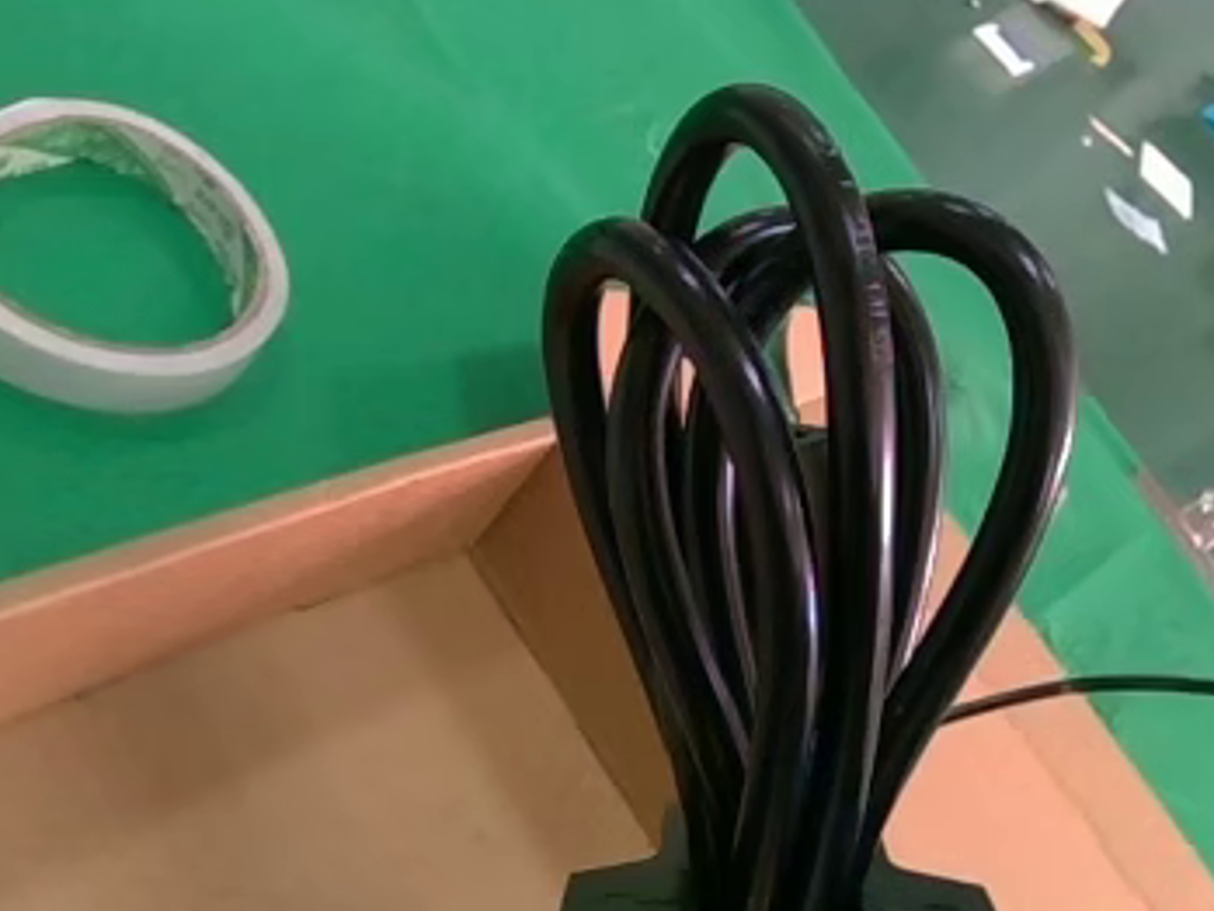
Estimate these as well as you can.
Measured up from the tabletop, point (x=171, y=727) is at 0 cm.
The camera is 27 cm above the tabletop.
